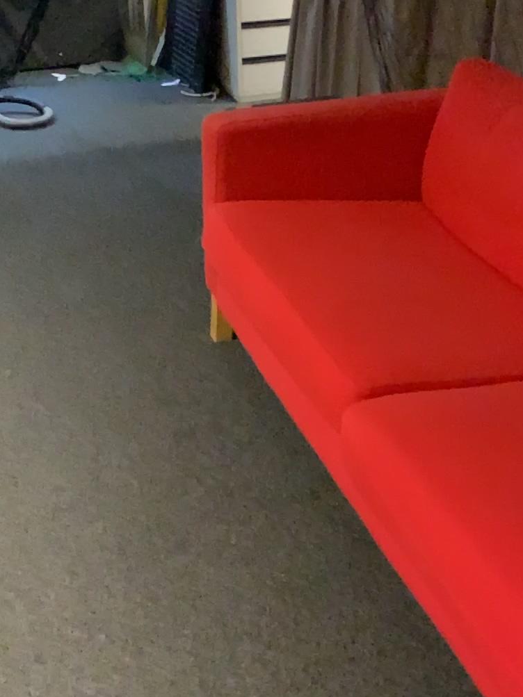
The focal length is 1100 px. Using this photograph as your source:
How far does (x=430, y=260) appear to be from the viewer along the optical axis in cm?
253

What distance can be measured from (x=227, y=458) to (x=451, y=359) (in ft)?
2.14

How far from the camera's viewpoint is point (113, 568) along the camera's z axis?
2.23m

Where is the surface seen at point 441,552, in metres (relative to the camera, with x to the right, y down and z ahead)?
(0.27, 0.30, 1.66)

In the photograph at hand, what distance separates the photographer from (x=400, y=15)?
3547 mm

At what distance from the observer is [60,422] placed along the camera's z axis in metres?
2.68

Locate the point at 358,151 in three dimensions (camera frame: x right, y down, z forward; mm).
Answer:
(253, -516, 2844)

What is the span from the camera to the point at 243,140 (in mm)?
2707

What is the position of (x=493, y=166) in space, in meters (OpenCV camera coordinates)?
(0.55, -0.43, 2.57)

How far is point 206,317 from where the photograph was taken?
3.10m

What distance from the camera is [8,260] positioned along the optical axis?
3.48 m

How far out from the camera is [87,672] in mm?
1992

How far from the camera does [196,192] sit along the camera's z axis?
3.80m
